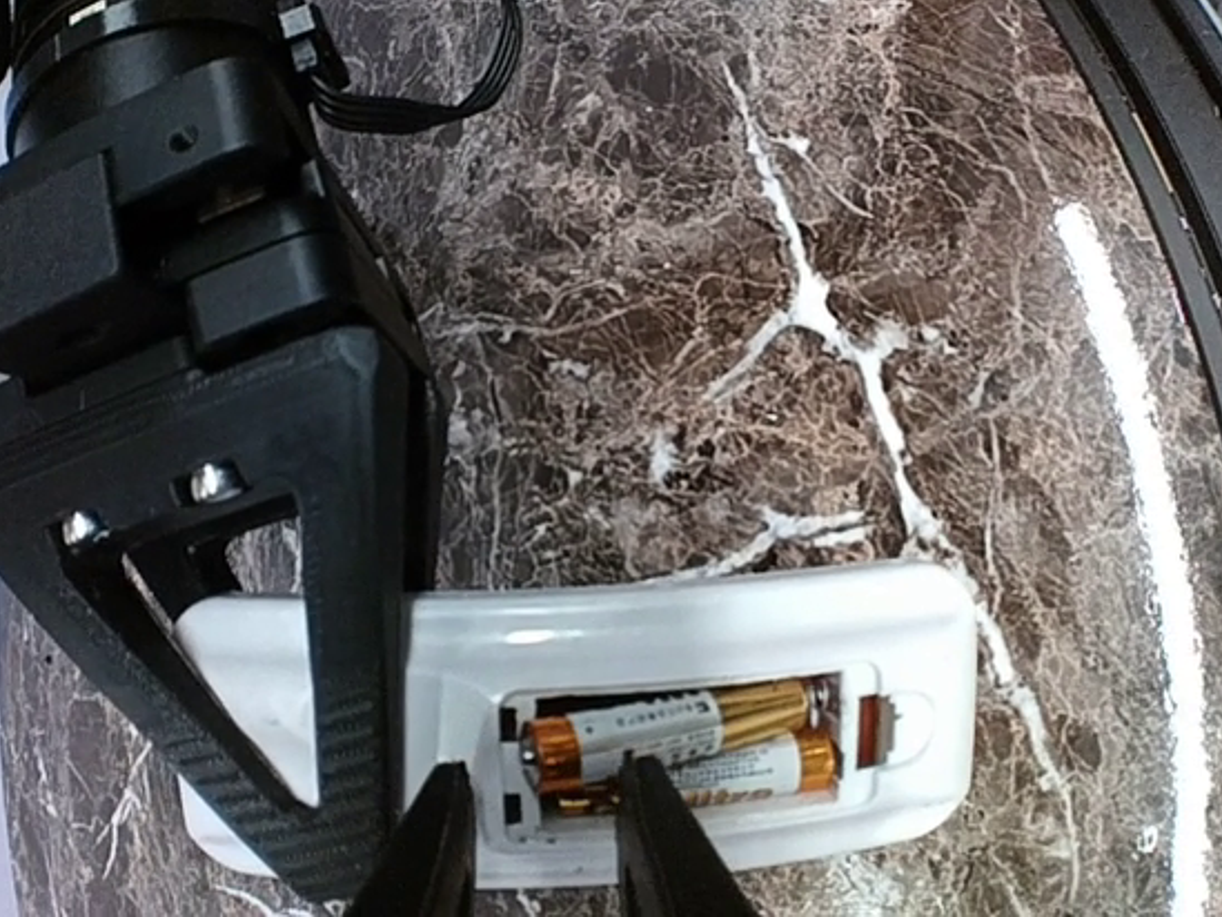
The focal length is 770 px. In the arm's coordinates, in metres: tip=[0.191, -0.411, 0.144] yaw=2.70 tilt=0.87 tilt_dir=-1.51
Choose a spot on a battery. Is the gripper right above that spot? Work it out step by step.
Battery: at (570, 751)
Spot straight below the gripper: (566, 782)
Gap right in the image ≈ 0.001 m
Gap up in the image ≈ 0.005 m
Image right, in the arm's axes = (cos(yaw), sin(yaw)) = (cos(2.70), sin(2.70)) = (-0.904, 0.427)
Image up, in the arm's axes = (-sin(yaw), cos(yaw)) = (-0.427, -0.904)
Move = gap right * image right + gap up * image up = 0.001 * (-0.904, 0.427) + 0.005 * (-0.427, -0.904) = (-0.003, -0.004) m
New position = tip + move = (0.191, -0.411) + (-0.003, -0.004) = (0.188, -0.415) m
Distance to move = sqrt((-0.003)^2 + (-0.004)^2) = 0.005 m
Lined up (within 0.02 m)? 0.005 < 0.02, so yes
